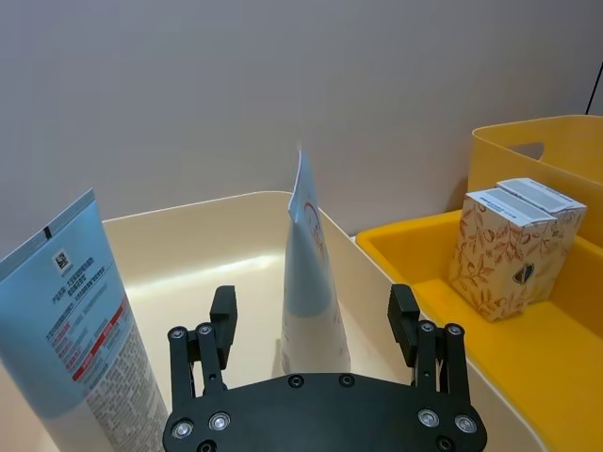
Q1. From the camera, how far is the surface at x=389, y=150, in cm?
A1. 43.2cm.

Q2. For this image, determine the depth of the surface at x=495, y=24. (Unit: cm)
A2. 40.3cm.

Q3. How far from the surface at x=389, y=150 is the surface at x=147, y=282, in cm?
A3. 30.4cm.

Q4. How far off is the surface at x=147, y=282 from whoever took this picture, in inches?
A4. 15.0in.

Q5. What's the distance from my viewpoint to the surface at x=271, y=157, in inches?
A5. 15.2in.

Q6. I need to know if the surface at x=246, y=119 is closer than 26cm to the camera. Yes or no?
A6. No.

